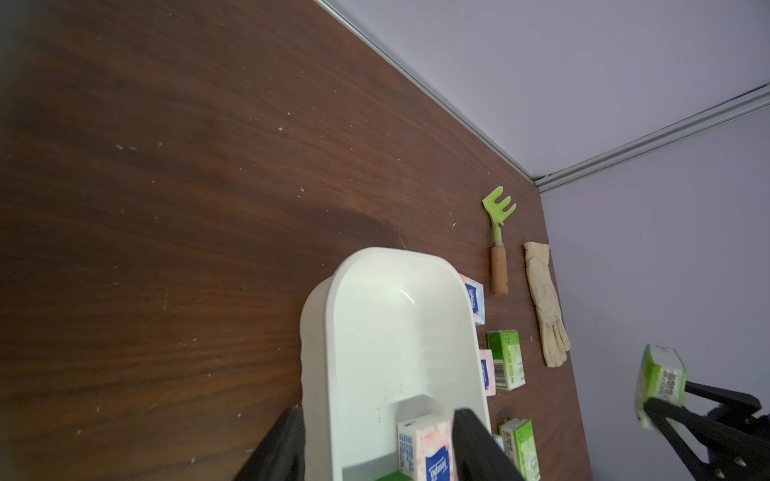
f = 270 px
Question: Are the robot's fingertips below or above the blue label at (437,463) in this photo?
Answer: The robot's fingertips appear above the blue label at (437,463) in the photo.

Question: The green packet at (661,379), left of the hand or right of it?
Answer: Right, I think.

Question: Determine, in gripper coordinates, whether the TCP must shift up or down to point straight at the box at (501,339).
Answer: Move the gripper down.

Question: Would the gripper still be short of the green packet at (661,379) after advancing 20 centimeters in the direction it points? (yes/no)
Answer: no

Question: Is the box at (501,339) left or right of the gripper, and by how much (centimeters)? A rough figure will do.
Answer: Just about 16 centimeters right.

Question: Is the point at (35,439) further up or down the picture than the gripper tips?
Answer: The point at (35,439) is further down in the picture.

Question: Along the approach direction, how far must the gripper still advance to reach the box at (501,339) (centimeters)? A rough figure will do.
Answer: It's 23 centimeters.

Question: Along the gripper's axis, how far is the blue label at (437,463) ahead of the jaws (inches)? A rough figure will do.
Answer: Something like 3 inches.

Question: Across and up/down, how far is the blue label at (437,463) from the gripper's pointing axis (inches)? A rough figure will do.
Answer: It's 2 inches right and 7 inches down.

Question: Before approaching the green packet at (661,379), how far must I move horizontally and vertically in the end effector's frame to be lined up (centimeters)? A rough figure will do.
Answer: Shift 28 centimeters right and 14 centimeters down.

